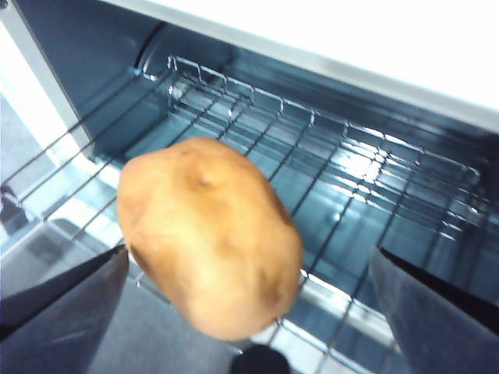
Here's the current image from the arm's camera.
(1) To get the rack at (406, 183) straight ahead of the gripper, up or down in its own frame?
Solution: down
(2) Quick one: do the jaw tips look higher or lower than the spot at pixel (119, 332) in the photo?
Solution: higher
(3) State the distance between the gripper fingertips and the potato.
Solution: 1.1 inches
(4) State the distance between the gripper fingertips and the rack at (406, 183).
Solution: 7.5 inches
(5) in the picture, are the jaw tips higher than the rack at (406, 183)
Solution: no
